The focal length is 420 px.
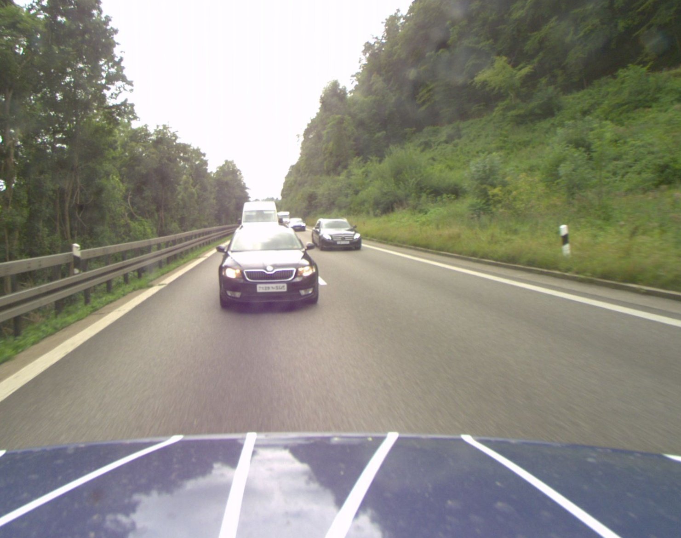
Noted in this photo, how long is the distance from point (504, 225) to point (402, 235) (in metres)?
5.19

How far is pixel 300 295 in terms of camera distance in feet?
29.4

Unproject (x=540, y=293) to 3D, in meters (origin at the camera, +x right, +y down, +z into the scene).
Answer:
(3.75, 0.42, 9.36)

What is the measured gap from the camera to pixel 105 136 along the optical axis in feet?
59.6

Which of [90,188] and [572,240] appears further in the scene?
[90,188]

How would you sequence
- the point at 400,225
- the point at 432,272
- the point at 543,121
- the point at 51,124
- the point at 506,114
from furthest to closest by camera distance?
the point at 506,114 → the point at 543,121 → the point at 400,225 → the point at 51,124 → the point at 432,272

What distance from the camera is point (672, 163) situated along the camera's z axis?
27450 mm

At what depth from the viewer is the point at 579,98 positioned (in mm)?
60875

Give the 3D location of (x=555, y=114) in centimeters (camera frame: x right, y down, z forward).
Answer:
(2750, -2082, 6117)

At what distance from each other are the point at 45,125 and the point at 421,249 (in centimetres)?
1734

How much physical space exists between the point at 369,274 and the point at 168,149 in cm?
2677

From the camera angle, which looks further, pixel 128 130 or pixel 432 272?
pixel 128 130

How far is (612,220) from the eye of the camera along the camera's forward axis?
15879 millimetres

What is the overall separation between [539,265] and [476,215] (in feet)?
38.7

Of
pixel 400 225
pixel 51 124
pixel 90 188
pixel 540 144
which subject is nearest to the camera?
pixel 51 124

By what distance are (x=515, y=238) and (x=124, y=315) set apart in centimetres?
1268

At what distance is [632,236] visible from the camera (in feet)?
35.8

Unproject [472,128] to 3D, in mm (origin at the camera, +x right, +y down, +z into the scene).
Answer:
(20185, -22621, 71084)

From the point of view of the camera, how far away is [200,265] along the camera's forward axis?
15602mm

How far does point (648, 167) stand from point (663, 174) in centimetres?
123

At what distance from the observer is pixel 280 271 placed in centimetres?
811

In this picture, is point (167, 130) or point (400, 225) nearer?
point (400, 225)

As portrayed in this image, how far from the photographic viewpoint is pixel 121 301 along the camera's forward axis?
8.67m
